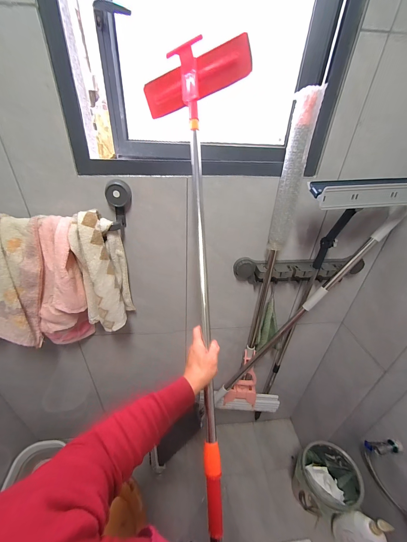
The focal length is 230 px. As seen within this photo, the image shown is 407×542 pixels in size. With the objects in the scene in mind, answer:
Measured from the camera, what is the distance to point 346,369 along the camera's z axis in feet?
3.192

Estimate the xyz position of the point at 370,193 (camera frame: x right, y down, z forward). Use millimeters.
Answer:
(377, -170, 563)

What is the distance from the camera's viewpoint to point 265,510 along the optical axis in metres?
1.096

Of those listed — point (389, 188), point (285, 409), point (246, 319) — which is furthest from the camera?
point (285, 409)

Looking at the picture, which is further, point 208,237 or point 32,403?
point 32,403

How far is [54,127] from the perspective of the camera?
525mm

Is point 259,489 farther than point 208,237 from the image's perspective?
Yes

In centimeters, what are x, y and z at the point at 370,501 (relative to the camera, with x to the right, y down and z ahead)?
(79.8, 111.7, 105.6)

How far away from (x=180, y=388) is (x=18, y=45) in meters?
0.712

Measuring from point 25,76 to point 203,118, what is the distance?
0.393 metres

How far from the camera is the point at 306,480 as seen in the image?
962mm

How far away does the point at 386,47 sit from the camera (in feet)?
1.815

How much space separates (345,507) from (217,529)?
926mm

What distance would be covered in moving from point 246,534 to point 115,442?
1231 millimetres

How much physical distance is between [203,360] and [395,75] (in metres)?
0.752

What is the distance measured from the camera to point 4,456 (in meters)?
0.866

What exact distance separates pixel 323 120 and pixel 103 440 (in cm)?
81.1

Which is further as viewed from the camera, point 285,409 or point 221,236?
point 285,409

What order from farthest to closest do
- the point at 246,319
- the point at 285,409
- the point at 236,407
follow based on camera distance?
the point at 285,409 → the point at 236,407 → the point at 246,319

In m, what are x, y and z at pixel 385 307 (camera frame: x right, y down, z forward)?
(0.610, 0.133, 0.802)

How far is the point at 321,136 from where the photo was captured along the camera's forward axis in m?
0.625

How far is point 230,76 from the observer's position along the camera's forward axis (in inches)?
24.89

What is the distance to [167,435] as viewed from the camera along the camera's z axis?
1165mm
